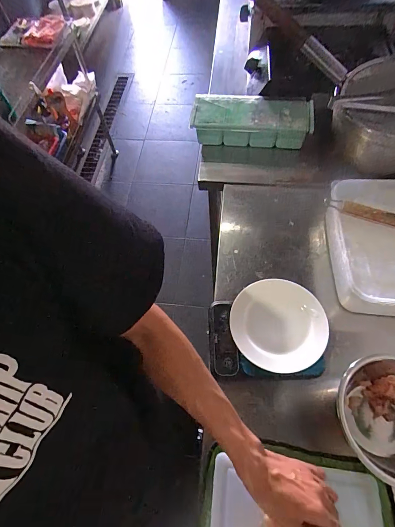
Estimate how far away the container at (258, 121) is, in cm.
81.5
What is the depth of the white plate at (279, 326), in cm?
54.6
